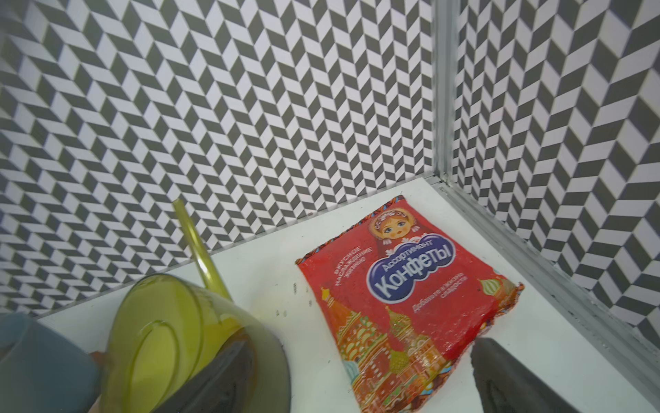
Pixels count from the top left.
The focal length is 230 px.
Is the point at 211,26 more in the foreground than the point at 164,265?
Yes.
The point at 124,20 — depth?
302 mm.
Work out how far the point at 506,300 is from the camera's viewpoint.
251 mm.
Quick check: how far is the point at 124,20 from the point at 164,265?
410 mm.
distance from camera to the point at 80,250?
444 mm.
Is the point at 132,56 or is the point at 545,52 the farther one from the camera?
The point at 132,56.
